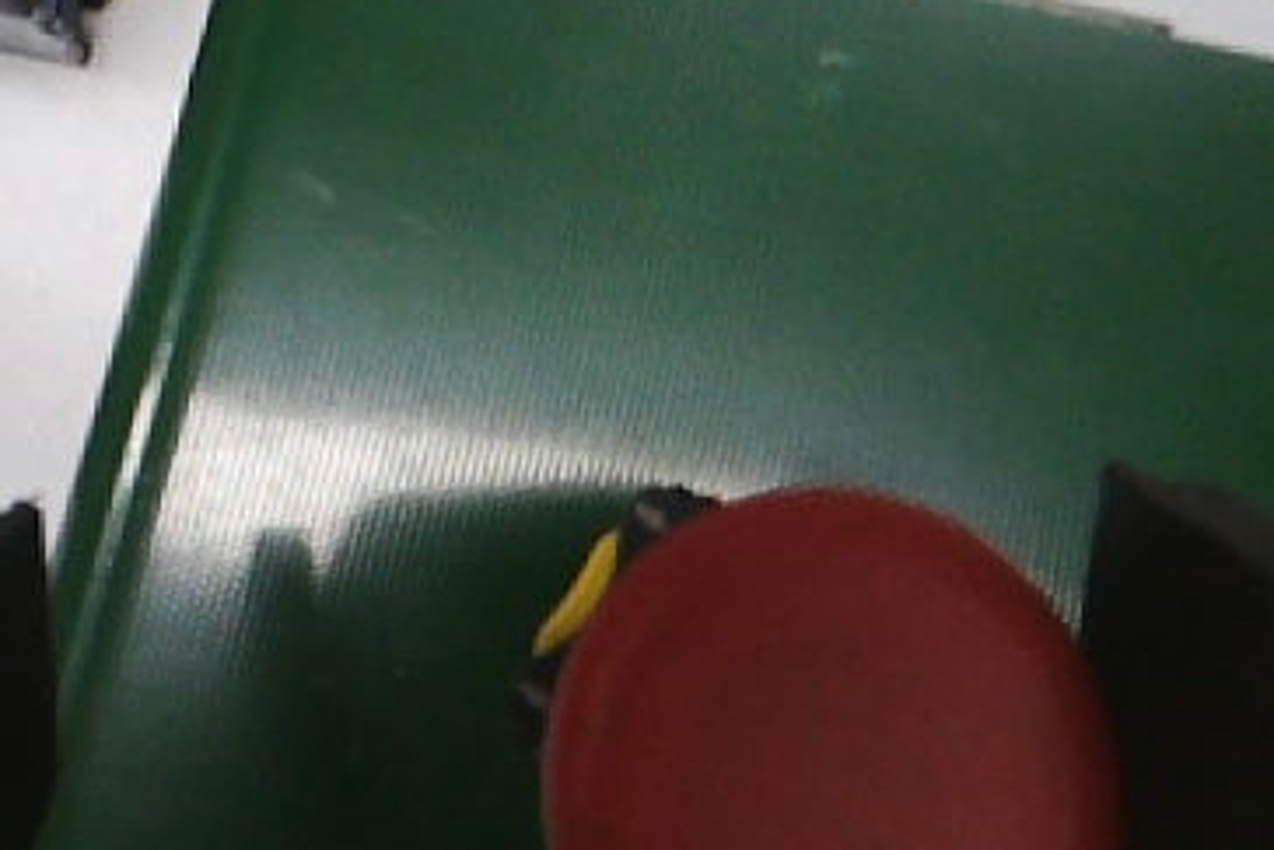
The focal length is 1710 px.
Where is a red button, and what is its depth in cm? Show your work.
Location: (834, 785)
Edge pixels: (544, 801), (1118, 801)
Span in pixels = 1118 − 544 = 574 px
True span ≈ 3.5 cm
Depth = focal length × true span / span in pixels = 1710 × 3.5 / 574 = 10.4 cm
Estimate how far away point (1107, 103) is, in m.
0.198
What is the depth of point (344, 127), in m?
0.198
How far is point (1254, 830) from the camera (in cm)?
9.4
